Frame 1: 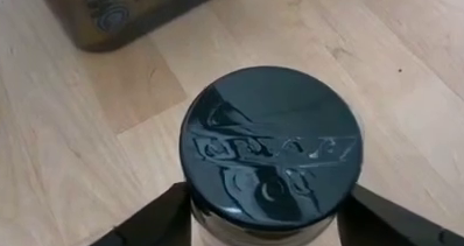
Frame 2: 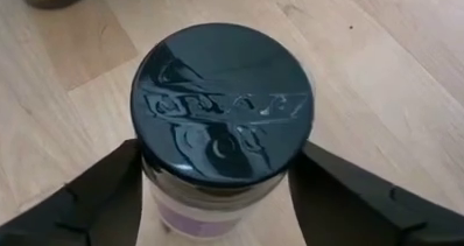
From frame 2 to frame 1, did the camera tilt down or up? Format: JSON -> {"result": "up"}
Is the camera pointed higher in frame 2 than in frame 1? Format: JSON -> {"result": "no"}
